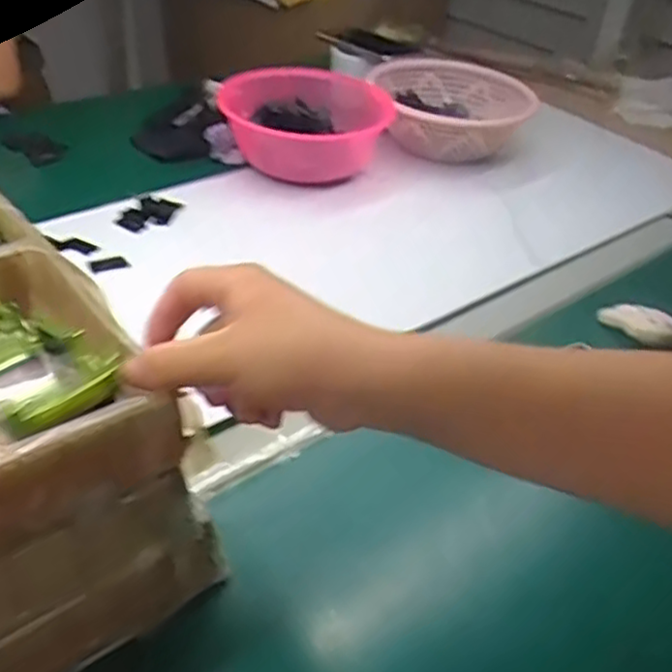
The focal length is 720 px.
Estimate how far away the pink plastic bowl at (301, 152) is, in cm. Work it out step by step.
Endpoints: (218, 108), (395, 108)
True span ≈ 20.5 cm
Span in the image = 395 - 218 = 177 px
Depth = focal length · true span / span in the image = 720 · 20.5 / 177 = 83.4 cm
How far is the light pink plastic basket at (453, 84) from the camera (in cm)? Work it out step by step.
Endpoints: (368, 80), (540, 102)
True span ≈ 22.3 cm
Span in the image = √((540 - 368)² + (102 - 80)²) = 173 px
Depth = focal length · true span / span in the image = 720 · 22.3 / 173 = 92.8 cm
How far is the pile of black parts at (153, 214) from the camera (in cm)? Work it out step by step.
Endpoints: (115, 222), (183, 204)
True span ≈ 7.1 cm
Span in the image = √((183 - 115)² + (222 - 204)²) = 70 px
Depth = focal length · true span / span in the image = 720 · 7.1 / 70 = 73.0 cm
